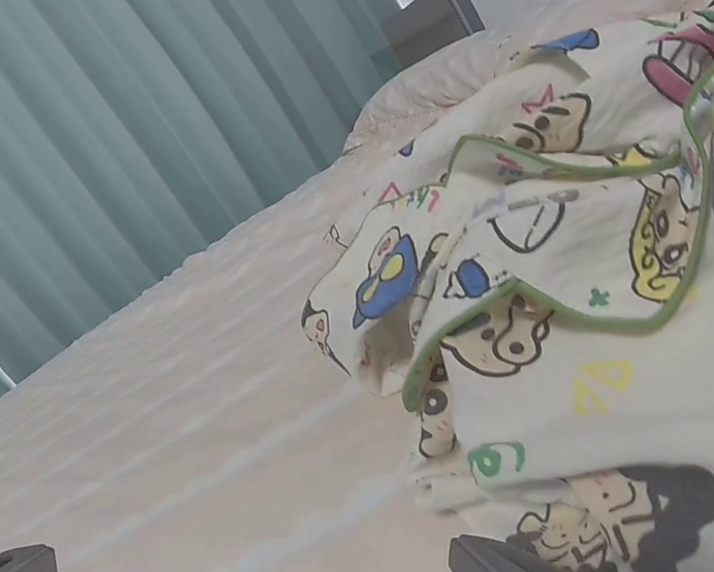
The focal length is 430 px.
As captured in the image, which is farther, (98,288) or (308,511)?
(98,288)

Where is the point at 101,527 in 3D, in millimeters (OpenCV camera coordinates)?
(-168, 165, 232)

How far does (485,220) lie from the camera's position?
16.3 centimetres

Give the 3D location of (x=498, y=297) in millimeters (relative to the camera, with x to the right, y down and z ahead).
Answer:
(47, 3, 145)

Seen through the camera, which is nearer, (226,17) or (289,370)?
(289,370)

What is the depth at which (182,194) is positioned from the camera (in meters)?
1.226

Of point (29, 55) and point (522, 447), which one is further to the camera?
point (29, 55)

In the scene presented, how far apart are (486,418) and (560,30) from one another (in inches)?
22.37

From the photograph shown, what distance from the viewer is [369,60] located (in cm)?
137.7

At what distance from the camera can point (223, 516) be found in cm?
20.2

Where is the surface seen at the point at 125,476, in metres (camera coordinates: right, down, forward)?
(-0.172, 0.146, 0.277)

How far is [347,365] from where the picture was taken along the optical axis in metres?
0.225

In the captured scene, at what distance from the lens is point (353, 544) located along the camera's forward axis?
0.160 metres

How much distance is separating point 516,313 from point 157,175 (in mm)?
1265

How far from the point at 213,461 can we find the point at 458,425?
0.178 meters

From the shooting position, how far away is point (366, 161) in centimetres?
81.0

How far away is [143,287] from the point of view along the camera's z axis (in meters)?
1.240

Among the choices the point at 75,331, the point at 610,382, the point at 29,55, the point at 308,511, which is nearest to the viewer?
the point at 610,382

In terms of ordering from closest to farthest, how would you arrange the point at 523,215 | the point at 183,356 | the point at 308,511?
1. the point at 523,215
2. the point at 308,511
3. the point at 183,356

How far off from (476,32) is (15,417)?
130.6 centimetres

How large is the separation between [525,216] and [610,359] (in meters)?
0.051

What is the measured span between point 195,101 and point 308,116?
0.352 metres

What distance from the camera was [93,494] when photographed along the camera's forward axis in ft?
0.893
